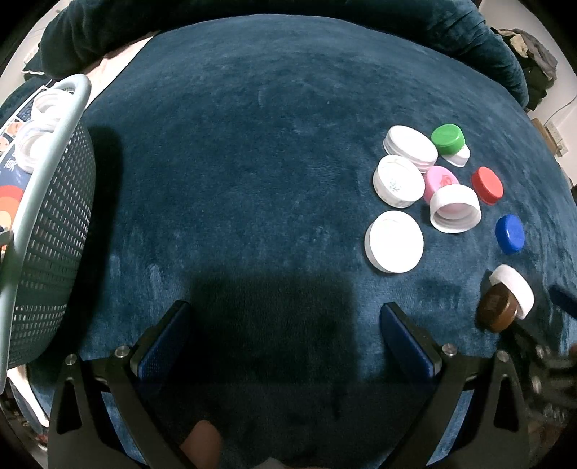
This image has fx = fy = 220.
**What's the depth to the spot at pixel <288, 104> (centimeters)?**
Around 15.4 cm.

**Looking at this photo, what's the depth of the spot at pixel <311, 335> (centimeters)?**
Around 10.0 cm.

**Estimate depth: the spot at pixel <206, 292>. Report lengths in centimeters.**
Around 10.5 cm.

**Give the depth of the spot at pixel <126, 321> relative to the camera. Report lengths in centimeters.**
Around 9.6 cm.

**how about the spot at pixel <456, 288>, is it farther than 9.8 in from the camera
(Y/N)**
N.

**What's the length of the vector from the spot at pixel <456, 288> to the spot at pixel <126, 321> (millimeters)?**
Around 199 mm.

